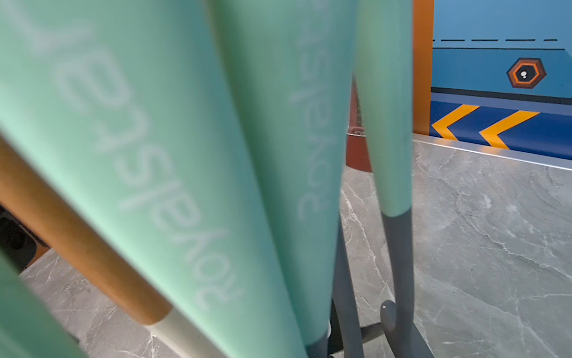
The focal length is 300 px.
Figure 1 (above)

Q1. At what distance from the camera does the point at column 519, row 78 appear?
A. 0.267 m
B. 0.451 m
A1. B

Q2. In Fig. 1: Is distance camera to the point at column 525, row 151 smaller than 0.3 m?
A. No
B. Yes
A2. A

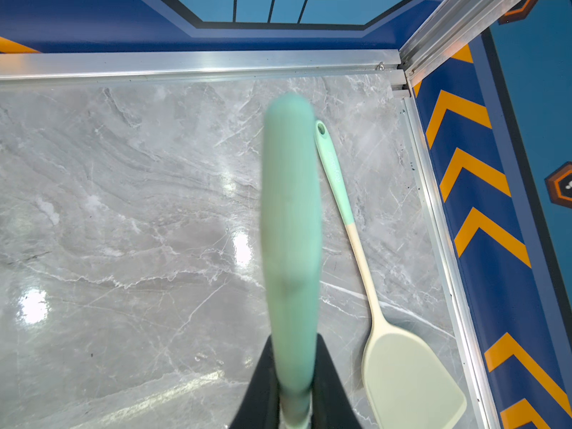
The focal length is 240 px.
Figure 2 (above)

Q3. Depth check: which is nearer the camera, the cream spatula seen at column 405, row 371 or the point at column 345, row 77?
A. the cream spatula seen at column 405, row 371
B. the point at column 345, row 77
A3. A

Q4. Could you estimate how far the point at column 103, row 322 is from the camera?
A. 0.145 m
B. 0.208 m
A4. B

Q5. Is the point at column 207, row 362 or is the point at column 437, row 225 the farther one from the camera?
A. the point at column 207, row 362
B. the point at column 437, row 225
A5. B

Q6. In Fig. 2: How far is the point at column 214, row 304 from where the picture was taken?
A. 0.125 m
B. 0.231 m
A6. B

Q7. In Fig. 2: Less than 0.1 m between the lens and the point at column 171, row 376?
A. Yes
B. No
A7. B

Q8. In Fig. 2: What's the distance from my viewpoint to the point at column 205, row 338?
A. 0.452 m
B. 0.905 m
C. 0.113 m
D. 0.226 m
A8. D

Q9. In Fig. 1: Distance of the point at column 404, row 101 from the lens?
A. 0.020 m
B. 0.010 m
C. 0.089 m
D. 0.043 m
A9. C

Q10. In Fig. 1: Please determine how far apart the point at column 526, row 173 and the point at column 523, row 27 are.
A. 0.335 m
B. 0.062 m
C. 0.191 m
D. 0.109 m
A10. C

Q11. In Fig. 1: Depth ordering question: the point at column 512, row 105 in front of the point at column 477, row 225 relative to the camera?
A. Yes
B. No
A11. B

